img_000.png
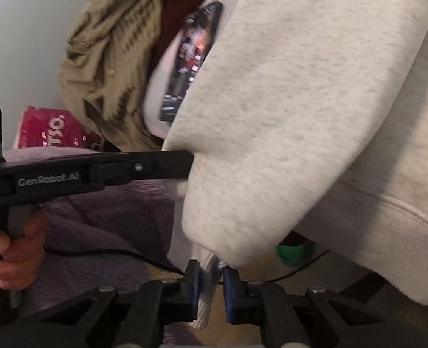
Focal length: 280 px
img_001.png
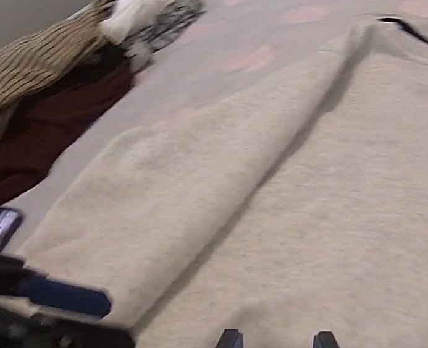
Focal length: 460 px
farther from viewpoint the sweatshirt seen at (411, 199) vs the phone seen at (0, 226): The phone
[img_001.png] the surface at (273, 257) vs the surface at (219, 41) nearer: The surface at (273, 257)
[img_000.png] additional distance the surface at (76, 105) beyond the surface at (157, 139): 70 mm
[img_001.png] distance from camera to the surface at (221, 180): 389 mm
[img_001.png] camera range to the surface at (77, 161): 540 mm
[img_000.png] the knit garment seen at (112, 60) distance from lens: 432 mm
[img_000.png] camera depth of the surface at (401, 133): 126 mm
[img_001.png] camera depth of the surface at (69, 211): 424 mm
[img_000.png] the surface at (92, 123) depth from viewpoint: 487 mm
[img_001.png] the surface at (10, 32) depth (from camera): 1746 mm
